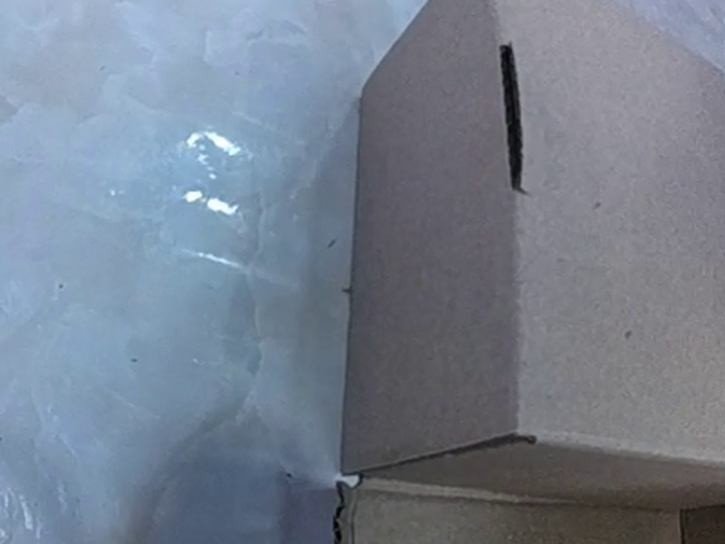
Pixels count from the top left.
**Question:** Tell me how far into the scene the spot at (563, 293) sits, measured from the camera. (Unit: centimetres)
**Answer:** 8.8 centimetres.

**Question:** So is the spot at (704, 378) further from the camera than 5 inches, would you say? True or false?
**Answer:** False.

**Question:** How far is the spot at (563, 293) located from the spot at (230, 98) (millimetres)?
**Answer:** 99 millimetres.

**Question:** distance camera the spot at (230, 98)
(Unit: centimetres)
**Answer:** 15.1 centimetres.

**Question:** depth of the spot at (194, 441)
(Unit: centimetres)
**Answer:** 11.8 centimetres.

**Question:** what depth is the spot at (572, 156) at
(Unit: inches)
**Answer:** 3.9 inches.

